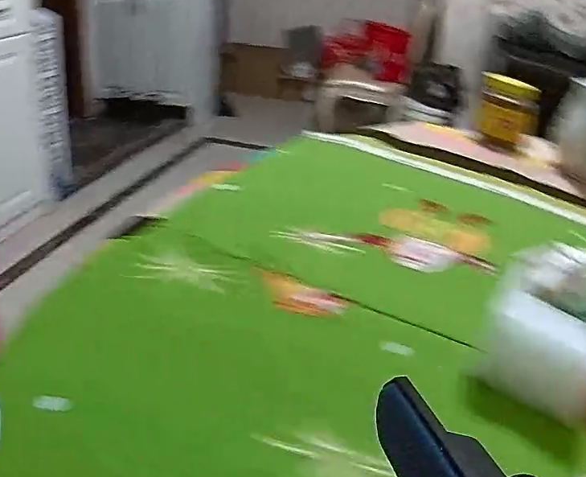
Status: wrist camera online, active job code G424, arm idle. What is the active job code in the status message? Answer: G424
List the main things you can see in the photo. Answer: Green printed table cover, whitish container, yellow jar, dark gripper tip, white cabinets, red items
What's the range from the camera to the green printed tablecloth near [224, 446]? Answer: From where the picture was taken, the green printed tablecloth near [224, 446] is about 22.9 cm away.
Can you tell how far the point near [547, 351] is from the camera? Answer: From the lens, the point near [547, 351] is about 25.4 cm away.
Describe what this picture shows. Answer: A blurry indoor view of a table with a bright green printed cover, with a whitish container on it, a yellow jar behind, a dark gripper tip at the bottom and white cabinets in the background.
Length of the straight line joining the point near [547, 351] and the green printed tablecloth near [224, 446]? Answer: Straight-line distance, the point near [547, 351] to the green printed tablecloth near [224, 446]: 18.6 cm.
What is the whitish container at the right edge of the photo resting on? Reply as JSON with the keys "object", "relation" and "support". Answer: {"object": "whitish container", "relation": "on", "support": "green printed surface"}
